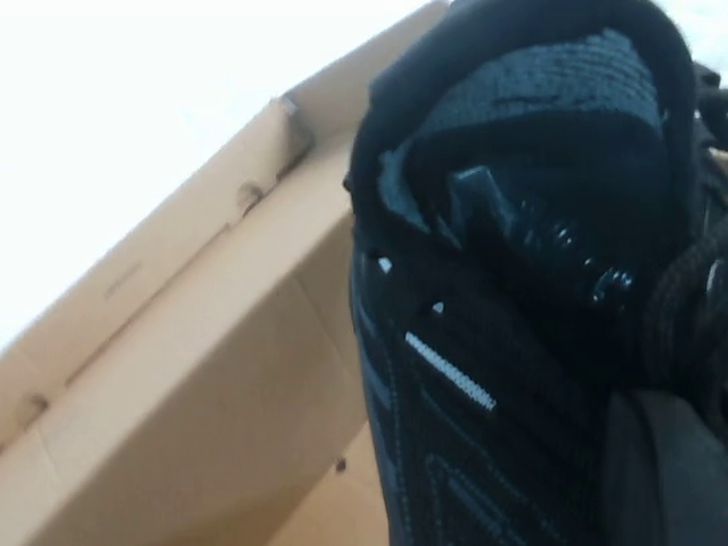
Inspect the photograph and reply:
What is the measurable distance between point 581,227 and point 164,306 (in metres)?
0.393

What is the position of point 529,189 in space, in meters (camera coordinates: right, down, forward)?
(0.025, -0.013, 0.123)

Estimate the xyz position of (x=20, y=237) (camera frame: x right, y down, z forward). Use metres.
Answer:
(-0.194, -0.020, 0.463)

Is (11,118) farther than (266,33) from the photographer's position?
No

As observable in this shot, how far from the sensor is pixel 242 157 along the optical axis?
1.812 feet

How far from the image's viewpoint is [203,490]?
1.188 ft

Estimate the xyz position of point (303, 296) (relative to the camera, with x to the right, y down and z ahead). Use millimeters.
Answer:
(-27, 11, 363)

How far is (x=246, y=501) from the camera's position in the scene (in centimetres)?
38.6

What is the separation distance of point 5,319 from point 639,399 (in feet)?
1.468

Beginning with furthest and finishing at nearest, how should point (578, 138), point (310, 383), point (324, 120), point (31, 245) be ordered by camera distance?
point (324, 120) > point (31, 245) > point (310, 383) > point (578, 138)

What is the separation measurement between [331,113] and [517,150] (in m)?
0.432

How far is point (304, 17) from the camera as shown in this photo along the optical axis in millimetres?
564

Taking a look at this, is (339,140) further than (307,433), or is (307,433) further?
(339,140)

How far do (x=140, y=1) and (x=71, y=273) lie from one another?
16.6cm

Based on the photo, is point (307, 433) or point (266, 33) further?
point (266, 33)

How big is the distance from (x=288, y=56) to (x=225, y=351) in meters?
0.288

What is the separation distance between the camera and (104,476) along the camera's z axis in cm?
32.0

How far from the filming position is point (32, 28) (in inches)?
16.60

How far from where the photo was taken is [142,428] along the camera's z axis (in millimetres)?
325

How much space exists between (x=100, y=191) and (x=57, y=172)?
32 mm

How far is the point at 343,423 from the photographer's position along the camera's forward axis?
1.376 ft

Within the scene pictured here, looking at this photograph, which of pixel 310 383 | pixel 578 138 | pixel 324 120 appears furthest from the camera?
pixel 324 120

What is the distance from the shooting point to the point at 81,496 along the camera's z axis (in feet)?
1.035
